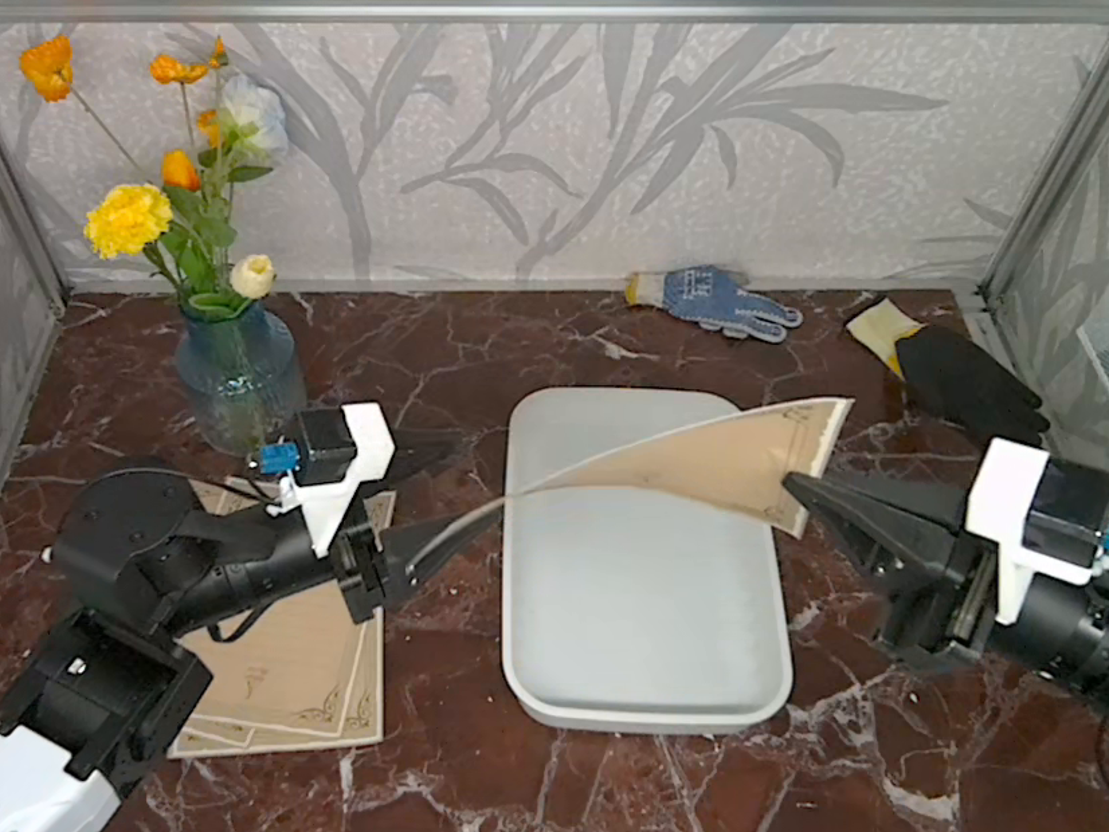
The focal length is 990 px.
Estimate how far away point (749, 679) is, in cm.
90.8
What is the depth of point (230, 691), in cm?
90.6
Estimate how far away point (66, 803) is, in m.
0.472
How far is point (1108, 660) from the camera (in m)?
0.433
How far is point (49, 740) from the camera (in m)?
0.488
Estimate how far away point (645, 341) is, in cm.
118.4
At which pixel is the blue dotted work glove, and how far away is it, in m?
(710, 297), 1.206 m
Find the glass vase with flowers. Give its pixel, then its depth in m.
(242, 381), 0.994 m
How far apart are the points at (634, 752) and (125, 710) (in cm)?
51.7
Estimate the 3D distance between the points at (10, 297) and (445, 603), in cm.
65.7
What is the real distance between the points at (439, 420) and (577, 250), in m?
0.298
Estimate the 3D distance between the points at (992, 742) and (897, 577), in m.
0.531
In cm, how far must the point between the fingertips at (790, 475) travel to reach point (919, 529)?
6.4
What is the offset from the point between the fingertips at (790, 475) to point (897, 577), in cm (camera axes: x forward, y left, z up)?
-1.3, -4.8, -4.8
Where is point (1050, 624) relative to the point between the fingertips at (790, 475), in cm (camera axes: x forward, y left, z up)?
-4.9, -10.0, -6.1
